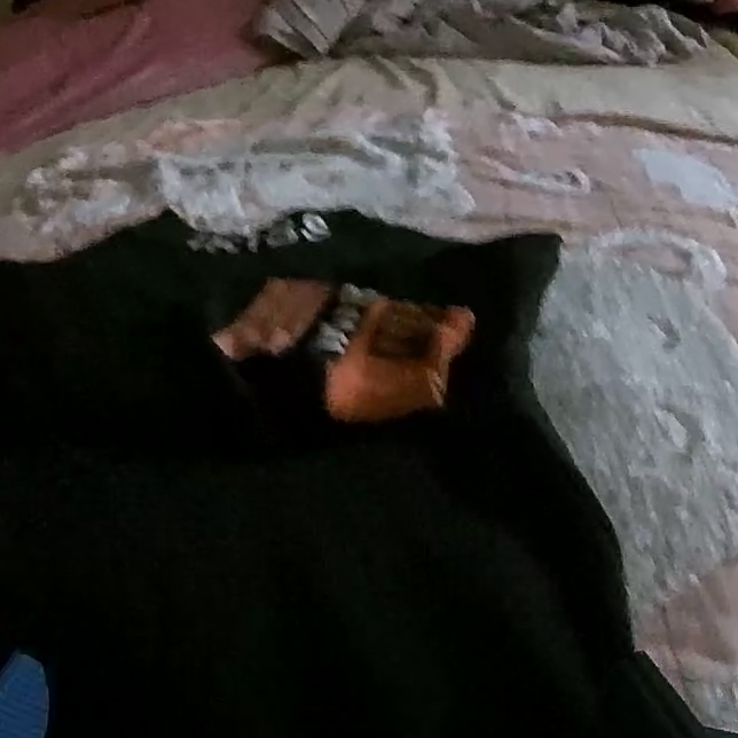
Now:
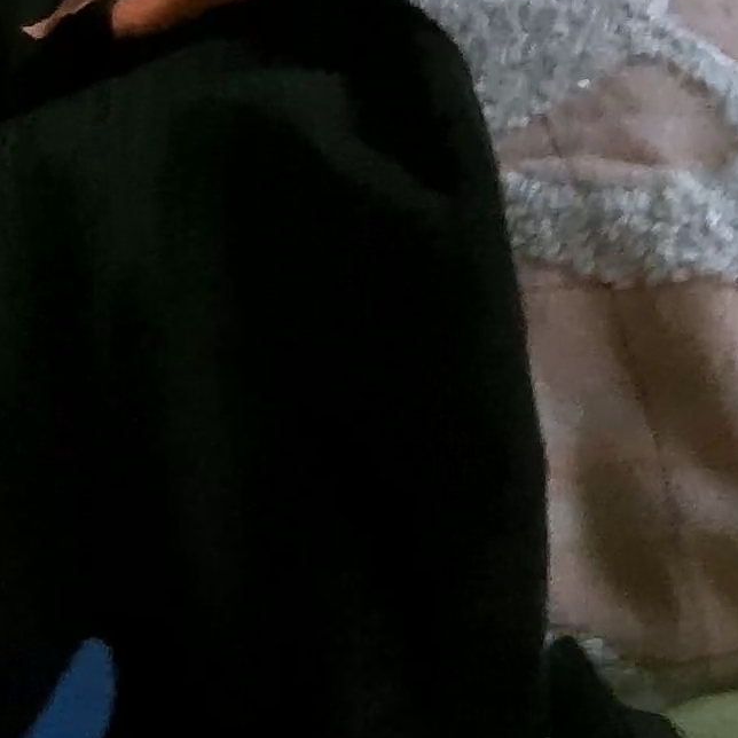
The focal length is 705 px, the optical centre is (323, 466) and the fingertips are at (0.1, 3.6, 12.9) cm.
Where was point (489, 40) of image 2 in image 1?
[631, 518]
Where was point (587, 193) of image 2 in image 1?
[685, 683]
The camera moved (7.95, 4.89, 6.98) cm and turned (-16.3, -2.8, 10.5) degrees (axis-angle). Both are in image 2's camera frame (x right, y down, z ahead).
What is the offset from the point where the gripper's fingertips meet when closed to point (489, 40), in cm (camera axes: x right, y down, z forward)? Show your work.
In image 1: (631, 518)
Lens distortion: too large to triangulate
Depth by eye ≈ 17.4 cm
Right of the camera ≈ 4.8 cm
Down from the camera ≈ -12.4 cm
Offset = (right, down, depth) - fingertips = (4.8, -12.4, 17.4) - (0.1, 3.6, 12.9) = (4.7, -16.0, 4.5) cm
Between the fingers? no
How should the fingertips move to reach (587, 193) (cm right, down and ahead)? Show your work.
In image 1: (685, 683)
Lens distortion: too large to triangulate
Depth by eye ≈ 13.8 cm
Right of the camera ≈ 5.7 cm
Down from the camera ≈ -6.0 cm
Offset = (right, down, depth) - fingertips = (5.7, -6.0, 13.8) - (0.1, 3.6, 12.9) = (5.6, -9.6, 0.9) cm
Between the fingers? no
